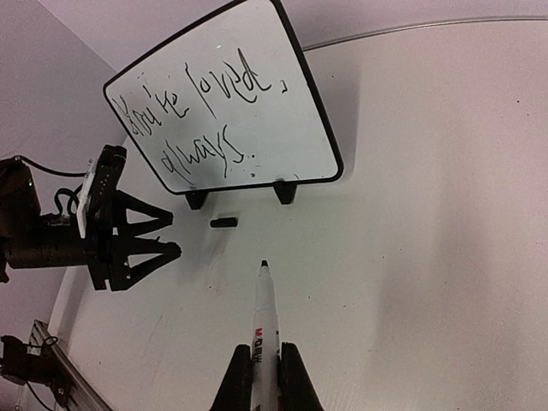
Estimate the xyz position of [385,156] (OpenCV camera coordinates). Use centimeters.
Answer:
(13.8, -5.8, 32.3)

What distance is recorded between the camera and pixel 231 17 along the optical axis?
22.9 centimetres

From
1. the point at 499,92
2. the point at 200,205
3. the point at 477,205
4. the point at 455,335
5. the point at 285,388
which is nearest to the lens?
the point at 285,388

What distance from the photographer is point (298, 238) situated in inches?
13.18

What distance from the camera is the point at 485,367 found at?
173 mm

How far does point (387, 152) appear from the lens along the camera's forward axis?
323mm

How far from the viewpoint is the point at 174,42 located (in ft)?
0.885

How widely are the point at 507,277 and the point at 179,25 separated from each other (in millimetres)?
744

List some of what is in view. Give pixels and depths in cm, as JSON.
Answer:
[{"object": "white marker", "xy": [264, 321], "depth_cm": 10.4}]

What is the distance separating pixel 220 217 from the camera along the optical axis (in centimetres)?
41.8

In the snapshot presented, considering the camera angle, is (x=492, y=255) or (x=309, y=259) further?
(x=309, y=259)

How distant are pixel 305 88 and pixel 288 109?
0.099ft

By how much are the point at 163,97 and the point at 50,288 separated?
647 millimetres

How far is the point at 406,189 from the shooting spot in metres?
0.291

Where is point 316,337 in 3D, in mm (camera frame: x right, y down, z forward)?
(48, 129, 268)

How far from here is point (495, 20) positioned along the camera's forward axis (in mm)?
323

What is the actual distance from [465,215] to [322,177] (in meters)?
0.159

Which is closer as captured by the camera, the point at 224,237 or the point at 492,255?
the point at 492,255
